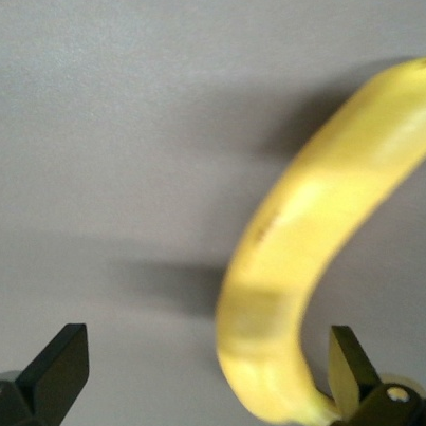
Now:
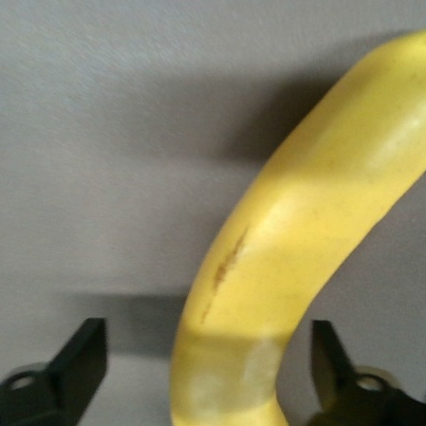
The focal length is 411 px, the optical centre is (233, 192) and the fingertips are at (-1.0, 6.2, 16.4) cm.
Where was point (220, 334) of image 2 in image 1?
[258, 281]
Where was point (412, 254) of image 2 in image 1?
[412, 233]
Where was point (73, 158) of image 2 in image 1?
[147, 149]
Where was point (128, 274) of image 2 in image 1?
[184, 241]
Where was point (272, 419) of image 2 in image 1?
[294, 354]
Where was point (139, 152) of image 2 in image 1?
[197, 146]
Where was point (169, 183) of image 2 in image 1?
[220, 170]
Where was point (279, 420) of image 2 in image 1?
[300, 357]
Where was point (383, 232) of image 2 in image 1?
[387, 214]
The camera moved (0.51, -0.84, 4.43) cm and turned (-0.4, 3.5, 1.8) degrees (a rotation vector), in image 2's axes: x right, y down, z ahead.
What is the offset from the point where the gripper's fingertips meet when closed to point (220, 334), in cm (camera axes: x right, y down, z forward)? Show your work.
Match in image 1: (258, 281)
Lens distortion: small
Corrected for the turn = (258, 281) rotated by (0.4, -3.5, -1.8) degrees = (236, 277)
Shift in y = 277 − 334 = -57 px
Pixels from centre = 277 − 192 = 85 px
Depth = (focal length × move down − pixels from centre × move ahead) ÷ shift = (411 × (-0.84) − 85 × 4.43) ÷ (-57) = (-345.24 − 376.55) ÷ (-57) = -721.79 ÷ (-57) = 12.7 cm
Right of the camera = (x − centre x) × depth ÷ focal length = (220 − 233) × 12.7 ÷ 411 = -0.4 cm
Down from the camera = (y − centre y) × depth ÷ focal length = (334 − 192) × 12.7 ÷ 411 = 4.4 cm
From the fingertips = (right, down, depth) − fingertips = (-0.4, 4.4, 12.7) − (-1.0, 6.2, 16.4) = (0.6, -1.8, -3.7) cm
If I closed now, would that point be between the fingertips? no
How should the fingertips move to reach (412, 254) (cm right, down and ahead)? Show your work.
Match in image 1: (412, 233)
Lens distortion: small
Corrected for the turn = (412, 233) rotated by (0.4, -3.5, -1.8) degrees = (384, 224)
Shift in y = 224 − 254 = -30 px
Pixels from centre = 224 − 192 = 32 px
Depth = (focal length × move down − pixels from centre × move ahead) ÷ shift = (411 × (-0.84) − 32 × 4.43) ÷ (-30) = (-345.24 − 141.76) ÷ (-30) = -487 ÷ (-30) = 16.2 cm
Right of the camera = (x − centre x) × depth ÷ focal length = (412 − 233) × 16.2 ÷ 411 = 7.1 cm
Down from the camera = (y − centre y) × depth ÷ focal length = (254 − 192) × 16.2 ÷ 411 = 2.4 cm
From the fingertips = (right, down, depth) − fingertips = (7.1, 2.4, 16.2) − (-1.0, 6.2, 16.4) = (8.1, -3.8, -0.2) cm
If I closed now, would that point be between the fingertips? no
